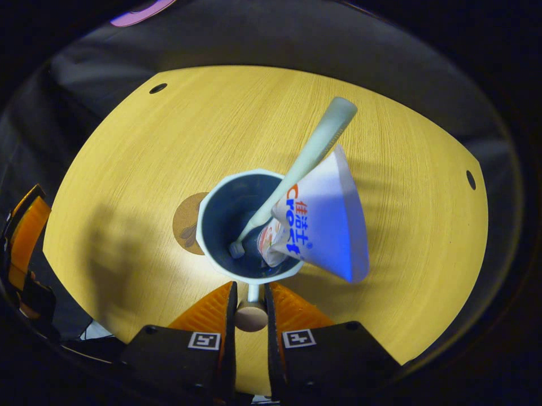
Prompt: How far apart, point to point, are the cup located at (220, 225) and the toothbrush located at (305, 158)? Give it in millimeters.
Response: 99 millimeters

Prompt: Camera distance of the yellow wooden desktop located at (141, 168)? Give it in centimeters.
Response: 24.9 centimeters

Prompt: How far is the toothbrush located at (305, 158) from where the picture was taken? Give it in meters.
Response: 0.086 meters

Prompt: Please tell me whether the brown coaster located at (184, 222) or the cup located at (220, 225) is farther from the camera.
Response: the brown coaster

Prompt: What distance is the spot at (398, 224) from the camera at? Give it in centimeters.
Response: 21.2 centimeters

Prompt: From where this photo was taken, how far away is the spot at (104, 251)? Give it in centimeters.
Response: 20.3 centimeters

